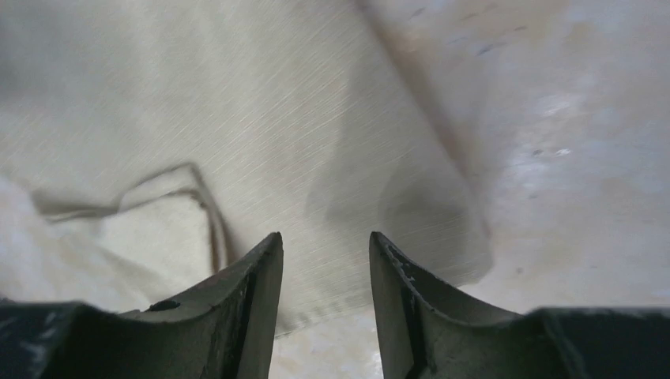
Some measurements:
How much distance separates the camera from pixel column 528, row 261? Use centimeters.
The camera is 14.2 cm from pixel column 528, row 261.
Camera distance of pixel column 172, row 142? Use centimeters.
Close to 18.1 cm.
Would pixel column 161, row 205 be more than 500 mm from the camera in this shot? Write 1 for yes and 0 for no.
0
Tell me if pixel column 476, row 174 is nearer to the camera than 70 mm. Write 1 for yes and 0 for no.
0
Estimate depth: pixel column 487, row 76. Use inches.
Approximately 4.6 in.
